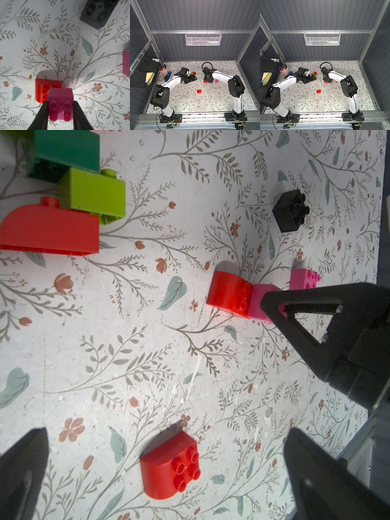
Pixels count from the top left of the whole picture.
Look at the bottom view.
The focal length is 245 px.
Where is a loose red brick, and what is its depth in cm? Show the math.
Location: (169, 465)
Opposite edges: (144, 486), (198, 451)
Apparent span = sqrt((198 - 144)^2 + (486 - 451)^2) = 64 px
Actual span ≈ 5.2 cm
Distance = focal length * actual span / apparent span = 245 * 5.2 / 64 = 19.9 cm
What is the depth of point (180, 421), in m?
0.227
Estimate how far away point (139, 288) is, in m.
0.189
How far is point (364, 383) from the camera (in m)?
0.155
